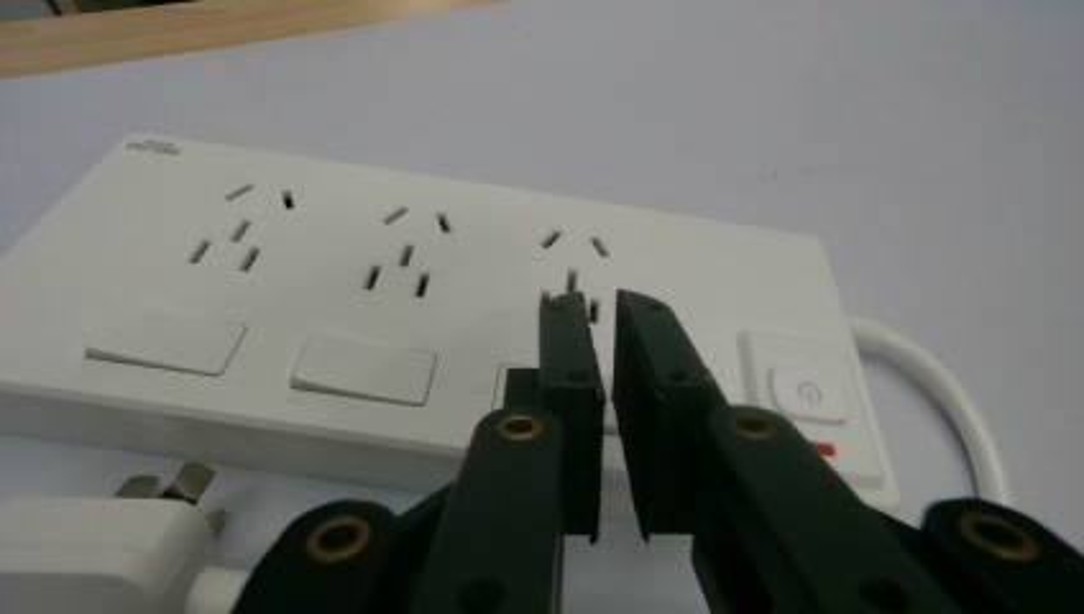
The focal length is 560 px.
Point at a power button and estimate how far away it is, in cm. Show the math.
Pixel: (806, 390)
Edges: (774, 389), (845, 400)
Span in pixels = sqrt((845 - 774)^2 + (400 - 389)^2) = 72 px
Physical span ≈ 1.7 cm
Depth = focal length * physical span / span in pixels = 560 * 1.7 / 72 = 13.2 cm
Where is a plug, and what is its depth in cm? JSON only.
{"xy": [103, 556], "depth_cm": 8.7}
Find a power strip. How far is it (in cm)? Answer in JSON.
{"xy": [269, 305], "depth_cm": 13.1}
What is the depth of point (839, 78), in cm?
29.0
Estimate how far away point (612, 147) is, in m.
0.230
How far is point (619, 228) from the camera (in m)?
0.162
